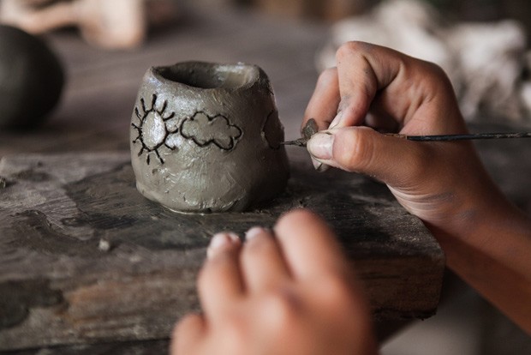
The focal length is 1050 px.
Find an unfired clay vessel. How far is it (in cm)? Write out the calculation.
Position in the image: (207, 137)
Opposite edges: (139, 96), (284, 185)
Apparent span = √((284 − 139)² + (185 − 96)²) = 170 px
True span ≈ 8.2 cm
Depth = focal length × true span / apparent span = 1050 × 8.2 / 170 = 50.6 cm
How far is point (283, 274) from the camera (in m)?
0.404
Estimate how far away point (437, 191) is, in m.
0.515
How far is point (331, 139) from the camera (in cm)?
48.9
